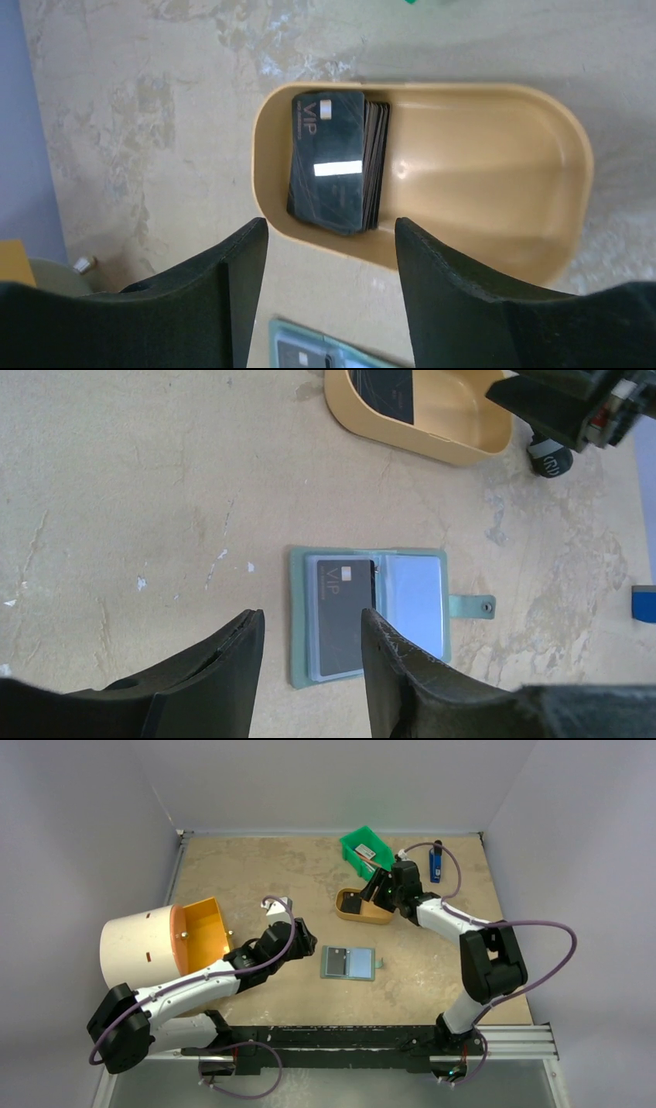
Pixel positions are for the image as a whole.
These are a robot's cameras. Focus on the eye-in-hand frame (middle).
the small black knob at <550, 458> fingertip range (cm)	38.4
